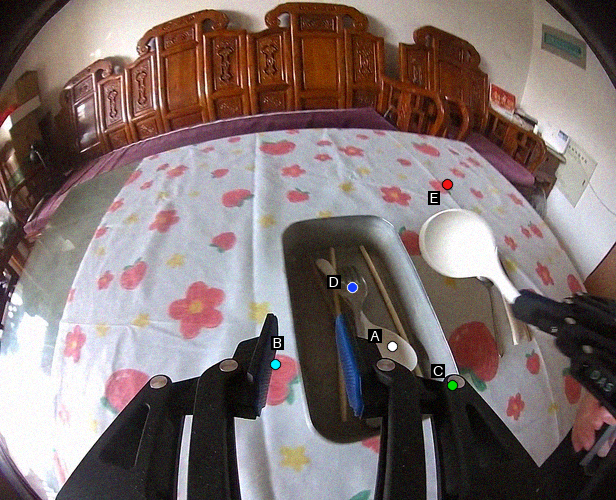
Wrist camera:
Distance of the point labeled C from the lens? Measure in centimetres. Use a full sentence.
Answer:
From the viewpoint of this photo, the point labeled C is 6.0 centimetres away.
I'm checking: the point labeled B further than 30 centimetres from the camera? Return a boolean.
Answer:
false
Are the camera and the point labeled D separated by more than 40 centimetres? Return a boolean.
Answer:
false
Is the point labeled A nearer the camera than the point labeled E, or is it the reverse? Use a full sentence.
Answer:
In the depth comparison of the point labeled A and the point labeled E, the closer one is the point labeled A.
